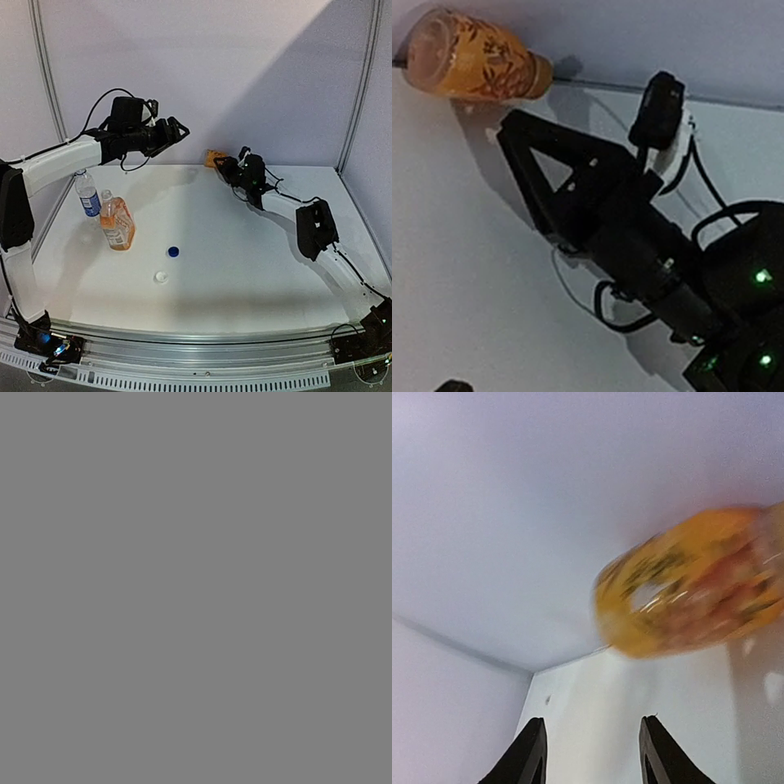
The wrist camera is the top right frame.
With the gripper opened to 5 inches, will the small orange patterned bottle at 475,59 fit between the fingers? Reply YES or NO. YES
